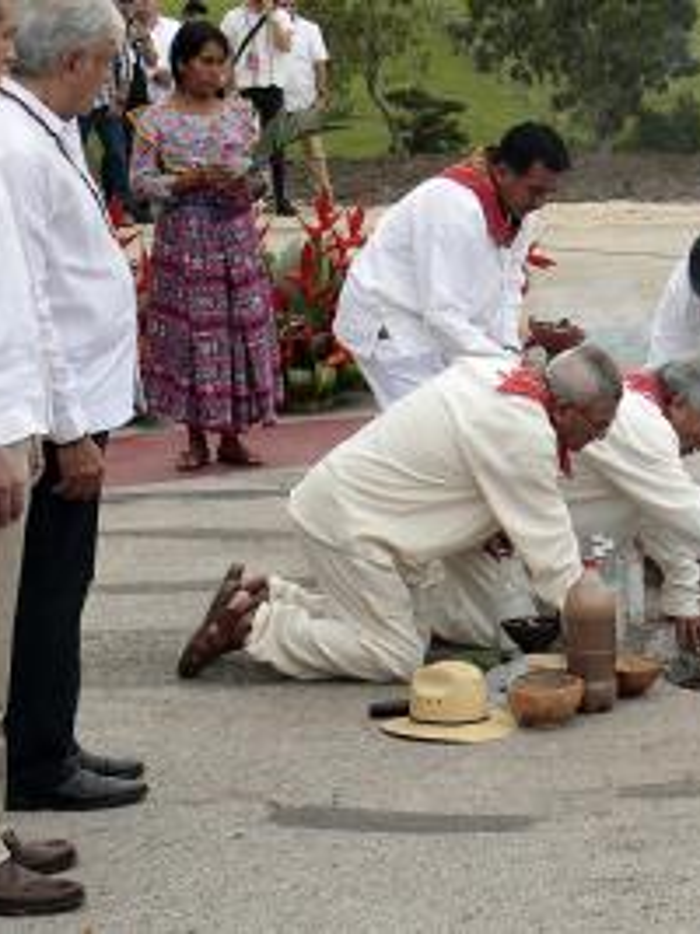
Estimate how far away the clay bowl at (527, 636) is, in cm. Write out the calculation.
Opposite edges: (502, 630), (561, 626)
Physical size ≈ 16.1 cm
Size in pixels = √((561 - 502)² + (630 - 626)²) = 59 px
Focal length ≈ 2820 px
Depth = focal length · physical size / size in pixels = 2820 · 16.1 / 59 = 769.5 cm
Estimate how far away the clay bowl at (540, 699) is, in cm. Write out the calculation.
Opposite edges: (507, 696), (583, 696)
Physical size ≈ 18.5 cm
Size in pixels = 583 - 507 = 76 px
Depth = focal length · physical size / size in pixels = 2820 · 18.5 / 76 = 686.4 cm
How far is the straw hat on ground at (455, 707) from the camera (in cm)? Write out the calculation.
Opposite edges: (378, 719), (514, 719)
Physical size ≈ 33.4 cm
Size in pixels = 514 - 378 = 136 px
Depth = focal length · physical size / size in pixels = 2820 · 33.4 / 136 = 692.6 cm
